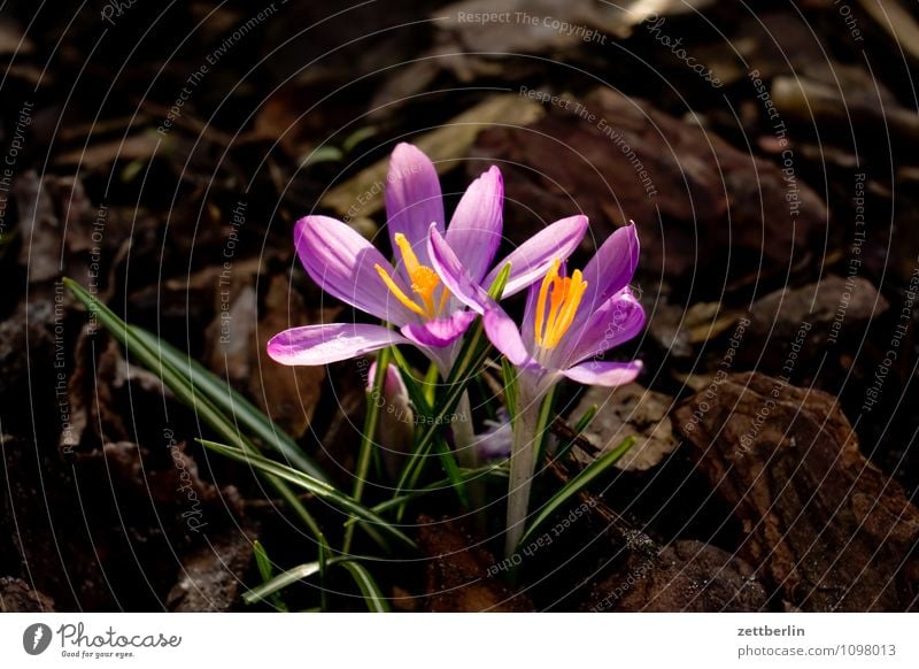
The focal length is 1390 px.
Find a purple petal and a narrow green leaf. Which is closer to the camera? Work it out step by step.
Purple petal: pixel (329, 343), depth: about 33.4 cm
Narrow green leaf: pixel (185, 393), depth: about 37.1 cm
Comparison: 33.4 < 37.1
Answer: purple petal
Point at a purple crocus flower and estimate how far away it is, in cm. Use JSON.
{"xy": [556, 341], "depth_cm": 33.2}
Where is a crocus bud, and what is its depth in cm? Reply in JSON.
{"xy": [392, 418], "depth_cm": 36.8}
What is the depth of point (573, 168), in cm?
44.4
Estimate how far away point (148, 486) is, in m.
0.378
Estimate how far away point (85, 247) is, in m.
0.436
